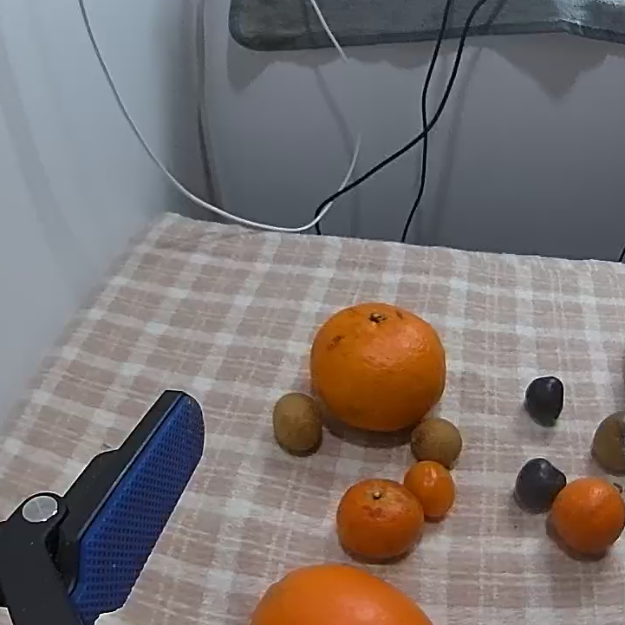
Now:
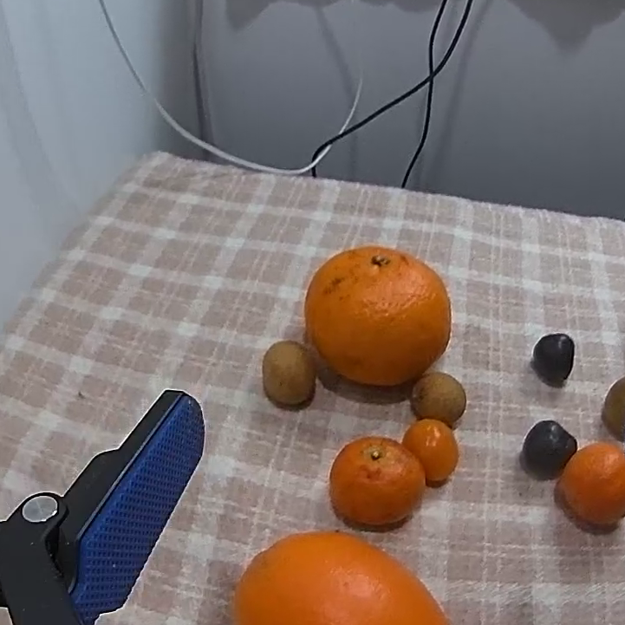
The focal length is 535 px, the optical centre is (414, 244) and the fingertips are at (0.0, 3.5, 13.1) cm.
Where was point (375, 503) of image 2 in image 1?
[378, 538]
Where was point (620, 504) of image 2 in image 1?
[606, 533]
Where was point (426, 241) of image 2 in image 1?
[423, 293]
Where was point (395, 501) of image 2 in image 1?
[397, 536]
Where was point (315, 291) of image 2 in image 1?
[319, 346]
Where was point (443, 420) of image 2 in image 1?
[440, 462]
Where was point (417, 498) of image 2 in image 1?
[417, 532]
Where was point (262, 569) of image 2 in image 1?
[275, 598]
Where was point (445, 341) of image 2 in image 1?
[440, 389]
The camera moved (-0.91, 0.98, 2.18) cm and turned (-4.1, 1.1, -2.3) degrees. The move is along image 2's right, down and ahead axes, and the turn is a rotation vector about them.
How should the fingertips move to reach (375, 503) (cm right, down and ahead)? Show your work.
Match in image 1: (378, 538)
Lens distortion: too large to triangulate
Depth: about 19.3 cm
Right of the camera: about -1.6 cm
Down from the camera: about 10.2 cm
Offset = (right, down, depth) - fingertips = (-1.6, 10.2, 19.3) - (0.0, 3.5, 13.1) = (-1.6, 6.7, 6.2) cm
Between the fingers? no
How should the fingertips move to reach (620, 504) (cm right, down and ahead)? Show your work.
Match in image 1: (606, 533)
Lens distortion: large, but it mostly cancels out here
Without the rotation = (606, 533) rotated by (4.1, -1.1, 2.3) degrees = (577, 491)
Parallax in x = 577 - 620 = -43 px
Pixels from centre = 577 - 414 = 163 px
Depth = (focal length * move right - pixels from centre * move ahead) / parallax = (535 * (-0.91) - 163 * 2.18) / (-43) = (-486.85 - 355.34) / (-43) = -842.19 / (-43) = 19.6 cm
Right of the camera: about 8.7 cm
Down from the camera: about 11.0 cm
Offset = (right, down, depth) - fingertips = (8.7, 11.0, 19.6) - (0.0, 3.5, 13.1) = (8.7, 7.5, 6.5) cm
Between the fingers? no
